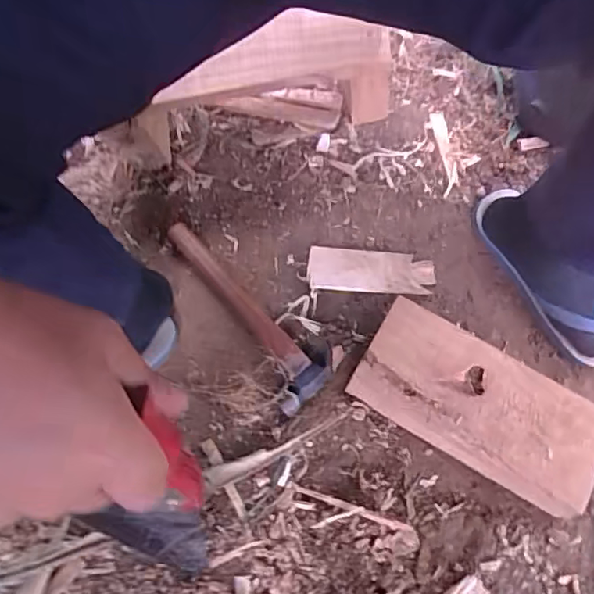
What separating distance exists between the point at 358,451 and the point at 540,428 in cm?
19.2

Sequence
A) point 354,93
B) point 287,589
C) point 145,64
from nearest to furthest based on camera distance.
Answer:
point 145,64 < point 287,589 < point 354,93

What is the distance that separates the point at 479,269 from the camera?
0.716m

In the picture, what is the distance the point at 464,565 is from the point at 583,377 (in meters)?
0.287

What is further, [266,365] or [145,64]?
[266,365]

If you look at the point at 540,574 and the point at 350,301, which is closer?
the point at 540,574

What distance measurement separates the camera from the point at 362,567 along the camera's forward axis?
21.89 inches

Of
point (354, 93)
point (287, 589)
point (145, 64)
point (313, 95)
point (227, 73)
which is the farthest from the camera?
point (313, 95)

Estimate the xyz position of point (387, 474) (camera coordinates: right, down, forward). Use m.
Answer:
(0.097, 0.190, 0.603)

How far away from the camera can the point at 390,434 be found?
2.051ft

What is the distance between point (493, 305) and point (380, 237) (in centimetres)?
16.6

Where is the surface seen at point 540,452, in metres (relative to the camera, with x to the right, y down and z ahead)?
(0.249, 0.159, 0.573)

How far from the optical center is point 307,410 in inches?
24.81

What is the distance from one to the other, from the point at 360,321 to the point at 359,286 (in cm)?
4.4

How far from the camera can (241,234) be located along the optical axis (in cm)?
73.0

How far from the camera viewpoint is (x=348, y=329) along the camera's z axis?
0.680m

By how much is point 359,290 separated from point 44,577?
1.484 feet

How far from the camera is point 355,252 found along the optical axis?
0.717m

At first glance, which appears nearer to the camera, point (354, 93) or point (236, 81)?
point (236, 81)

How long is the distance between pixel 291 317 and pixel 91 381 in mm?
491

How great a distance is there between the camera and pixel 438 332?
612 mm

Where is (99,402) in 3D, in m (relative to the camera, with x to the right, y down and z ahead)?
(-0.069, 0.037, 0.197)

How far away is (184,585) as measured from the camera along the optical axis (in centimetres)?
55.0
